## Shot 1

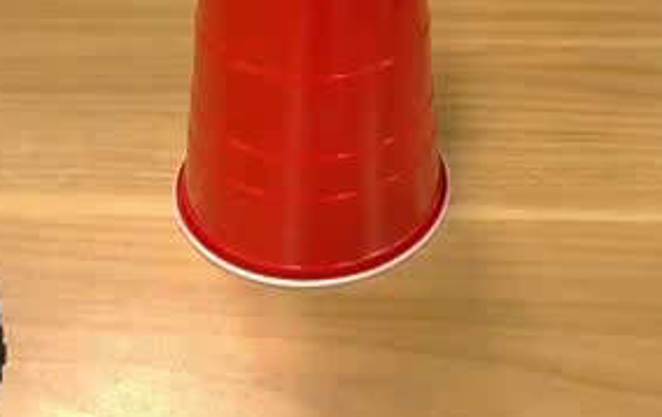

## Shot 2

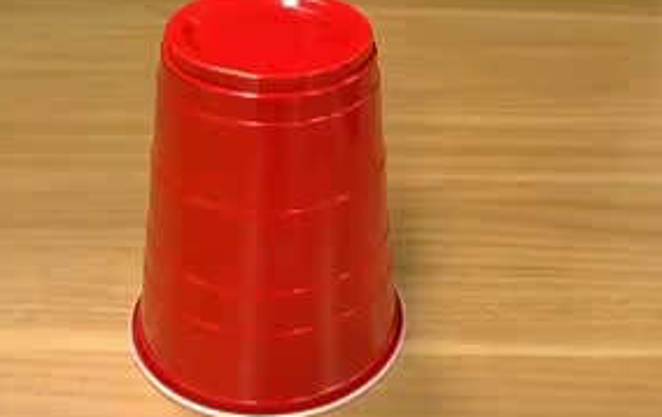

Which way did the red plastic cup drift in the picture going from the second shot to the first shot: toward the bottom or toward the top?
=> toward the top
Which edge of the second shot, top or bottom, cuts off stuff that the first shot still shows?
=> bottom
